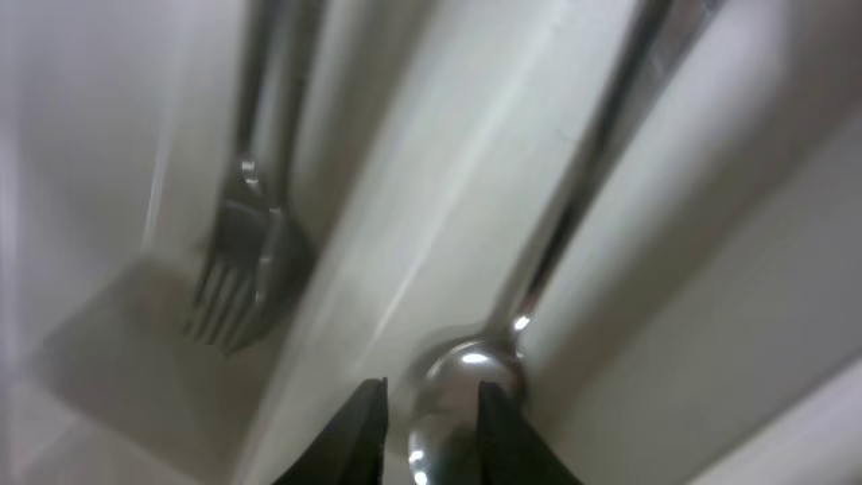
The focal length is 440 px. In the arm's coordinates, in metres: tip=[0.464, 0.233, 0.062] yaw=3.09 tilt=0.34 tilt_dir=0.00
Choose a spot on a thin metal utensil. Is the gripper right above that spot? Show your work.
Thin metal utensil: at (482, 359)
Spot straight below the gripper: (487, 273)
Gap right in the picture ≈ 0.001 m
Gap up in the picture ≈ -0.034 m
Picture right, in the arm's axes = (cos(yaw), sin(yaw)) = (cos(3.09), sin(3.09)) = (-0.999, 0.052)
Picture up, in the arm's axes = (-sin(yaw), cos(yaw)) = (-0.052, -0.999)
Move = gap right × picture right + gap up × picture up = 0.001 × (-0.999, 0.052) + (-0.034) × (-0.052, -0.999) = (0.001, 0.034) m
Goal = tip + move = (0.464, 0.233) + (0.001, 0.034) = (0.465, 0.267) m
Length of the move = √(0.001² + 0.034²) = 0.034 m
Lined up (within 0.02 m)? 0.034 ≥ 0.02, so no
